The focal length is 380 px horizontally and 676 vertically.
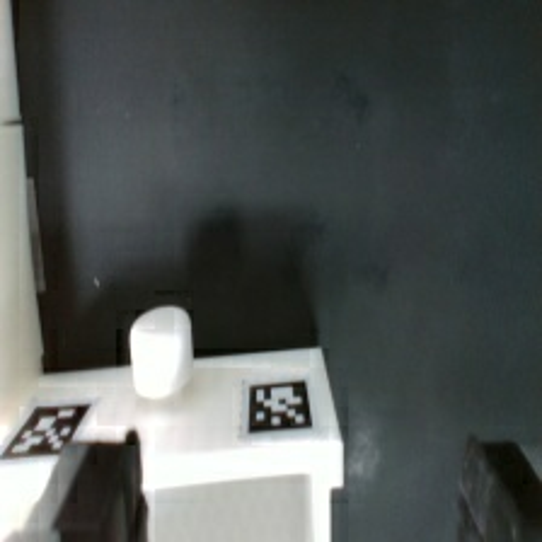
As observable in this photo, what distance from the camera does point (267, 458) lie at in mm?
112

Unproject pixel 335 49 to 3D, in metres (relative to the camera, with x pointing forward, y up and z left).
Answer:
(0.137, 0.044, -0.022)

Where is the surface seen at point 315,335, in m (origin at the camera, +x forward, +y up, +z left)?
(0.154, -0.015, -0.016)

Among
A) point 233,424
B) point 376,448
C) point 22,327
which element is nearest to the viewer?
point 233,424

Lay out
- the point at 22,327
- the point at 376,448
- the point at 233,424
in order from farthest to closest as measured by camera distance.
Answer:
the point at 376,448 > the point at 22,327 > the point at 233,424

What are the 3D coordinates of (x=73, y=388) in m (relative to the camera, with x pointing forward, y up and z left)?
(0.142, -0.025, 0.074)

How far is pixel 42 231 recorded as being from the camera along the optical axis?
0.475ft

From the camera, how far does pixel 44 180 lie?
0.466 feet

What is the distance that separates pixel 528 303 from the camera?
15.3 cm

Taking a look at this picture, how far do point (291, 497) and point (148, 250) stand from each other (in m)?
0.079

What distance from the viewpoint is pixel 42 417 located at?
0.130m

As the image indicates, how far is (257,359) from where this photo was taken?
147 mm

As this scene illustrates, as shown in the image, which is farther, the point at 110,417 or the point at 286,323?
the point at 286,323

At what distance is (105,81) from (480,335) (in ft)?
0.506

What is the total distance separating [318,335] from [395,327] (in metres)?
0.031

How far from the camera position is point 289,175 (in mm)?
144

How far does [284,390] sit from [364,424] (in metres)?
0.047

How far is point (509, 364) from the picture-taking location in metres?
0.157

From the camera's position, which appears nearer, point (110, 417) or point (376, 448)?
point (110, 417)

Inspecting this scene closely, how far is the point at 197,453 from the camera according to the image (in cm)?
11.2

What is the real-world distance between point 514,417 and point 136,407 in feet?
0.495

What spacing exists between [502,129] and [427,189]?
0.030 metres

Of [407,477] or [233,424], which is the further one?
[407,477]
